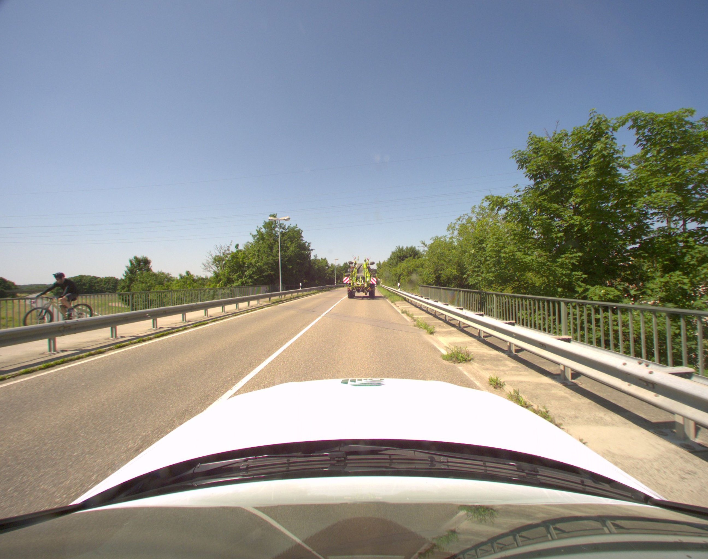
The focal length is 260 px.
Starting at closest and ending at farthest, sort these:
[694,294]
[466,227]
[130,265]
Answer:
[694,294] → [466,227] → [130,265]

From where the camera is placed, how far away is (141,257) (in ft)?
176

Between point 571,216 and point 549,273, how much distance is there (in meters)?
1.74

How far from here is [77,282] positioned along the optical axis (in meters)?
9.03

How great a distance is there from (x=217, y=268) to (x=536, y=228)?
28993mm

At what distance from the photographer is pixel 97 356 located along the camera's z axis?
5438 mm

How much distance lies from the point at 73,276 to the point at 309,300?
41.5 ft

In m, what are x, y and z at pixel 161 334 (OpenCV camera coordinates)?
(-5.45, 1.54, 7.31)

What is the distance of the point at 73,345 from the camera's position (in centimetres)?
619

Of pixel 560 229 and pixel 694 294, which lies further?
pixel 560 229

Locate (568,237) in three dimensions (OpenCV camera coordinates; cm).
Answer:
(562, -106, 711)

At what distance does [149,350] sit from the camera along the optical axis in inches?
232

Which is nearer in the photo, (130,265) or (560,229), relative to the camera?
(560,229)

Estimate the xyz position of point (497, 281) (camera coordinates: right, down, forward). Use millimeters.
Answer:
(4158, 95, 7927)

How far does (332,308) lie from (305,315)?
3.39 m

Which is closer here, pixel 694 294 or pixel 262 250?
pixel 694 294

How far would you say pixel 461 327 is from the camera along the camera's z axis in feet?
25.2

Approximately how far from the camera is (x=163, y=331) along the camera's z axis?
305 inches

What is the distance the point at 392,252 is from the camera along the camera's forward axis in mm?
41843

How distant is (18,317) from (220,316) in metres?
5.52

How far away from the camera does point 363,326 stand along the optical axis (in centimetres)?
877

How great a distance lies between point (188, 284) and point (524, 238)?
38467 mm

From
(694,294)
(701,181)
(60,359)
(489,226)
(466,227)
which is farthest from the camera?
(466,227)
